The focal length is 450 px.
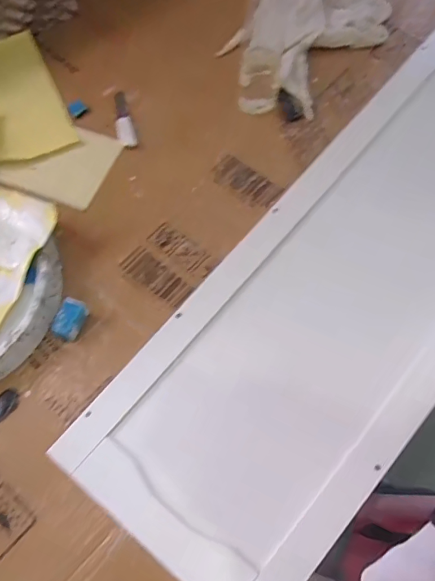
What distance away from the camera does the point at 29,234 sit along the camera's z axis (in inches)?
22.16

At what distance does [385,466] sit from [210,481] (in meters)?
0.19

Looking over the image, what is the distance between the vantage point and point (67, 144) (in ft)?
2.25

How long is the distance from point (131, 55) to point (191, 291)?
41.9 cm

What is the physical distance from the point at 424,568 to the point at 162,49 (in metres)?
0.76

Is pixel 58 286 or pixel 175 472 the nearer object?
pixel 175 472

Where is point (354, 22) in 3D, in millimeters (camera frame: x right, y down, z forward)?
(199, -382, 768)

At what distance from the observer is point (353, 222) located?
0.67m

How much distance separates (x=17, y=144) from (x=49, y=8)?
242 mm

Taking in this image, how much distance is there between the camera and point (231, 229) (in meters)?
0.65

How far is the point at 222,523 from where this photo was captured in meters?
0.44

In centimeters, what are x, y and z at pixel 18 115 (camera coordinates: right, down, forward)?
(-29.3, -24.5, 69.8)

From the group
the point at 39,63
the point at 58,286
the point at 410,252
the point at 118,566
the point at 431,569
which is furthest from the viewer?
the point at 39,63

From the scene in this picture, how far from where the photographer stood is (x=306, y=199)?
0.64 meters

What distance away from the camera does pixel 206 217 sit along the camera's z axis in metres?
0.64

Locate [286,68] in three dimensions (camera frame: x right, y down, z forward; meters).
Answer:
(0.097, -0.309, 0.733)

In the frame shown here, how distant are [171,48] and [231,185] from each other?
254 mm

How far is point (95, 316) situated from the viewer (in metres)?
0.56

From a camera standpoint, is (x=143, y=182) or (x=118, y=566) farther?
(x=143, y=182)

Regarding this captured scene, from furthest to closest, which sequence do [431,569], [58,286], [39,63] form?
[39,63], [58,286], [431,569]

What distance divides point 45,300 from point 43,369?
0.08m

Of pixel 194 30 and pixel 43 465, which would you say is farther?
pixel 194 30

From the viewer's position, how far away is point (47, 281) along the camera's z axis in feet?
1.79
